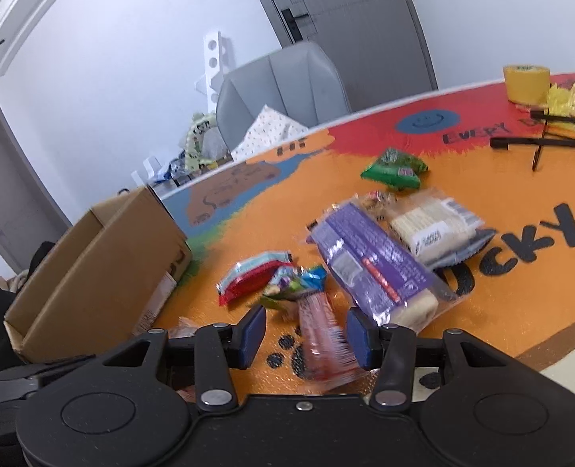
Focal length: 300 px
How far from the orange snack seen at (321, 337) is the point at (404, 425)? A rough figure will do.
Around 11 cm, point to point.
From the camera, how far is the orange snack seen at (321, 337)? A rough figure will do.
I'd estimate 16 cm.
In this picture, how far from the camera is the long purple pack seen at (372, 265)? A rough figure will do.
Roughly 16 cm.
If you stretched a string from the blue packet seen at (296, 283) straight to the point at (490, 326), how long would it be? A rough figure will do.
13 cm or so.
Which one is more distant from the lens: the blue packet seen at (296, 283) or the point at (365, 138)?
The point at (365, 138) is the farther one.
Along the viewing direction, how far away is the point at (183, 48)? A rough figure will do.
159 cm from the camera.
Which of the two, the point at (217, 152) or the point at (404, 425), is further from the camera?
It would be the point at (217, 152).
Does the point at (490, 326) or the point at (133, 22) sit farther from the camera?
The point at (133, 22), by depth.
